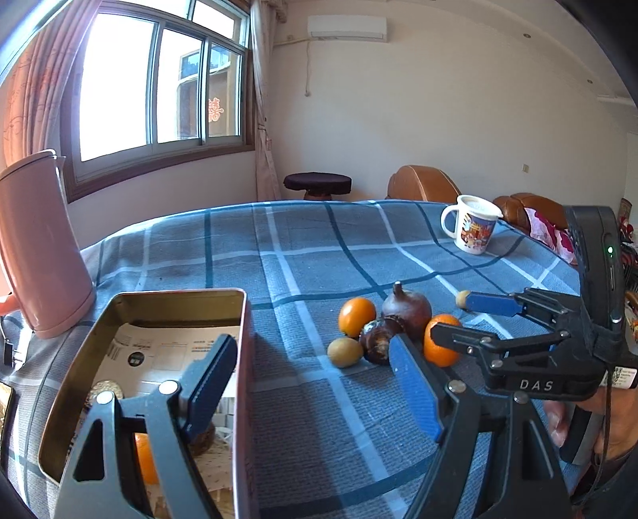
| camera range to point (471, 153) (centimetres) | 188 |
| camera range to point (493, 146) (centimetres) | 175 |
| camera range to point (411, 453) (centimetres) | 12 |
| camera range to point (111, 330) (centimetres) | 18 |
| camera range to point (291, 123) (centimetres) | 216 |
| camera range to point (334, 354) (centimetres) | 19 |
| point (212, 392) distance to camera (centimetres) | 8 |
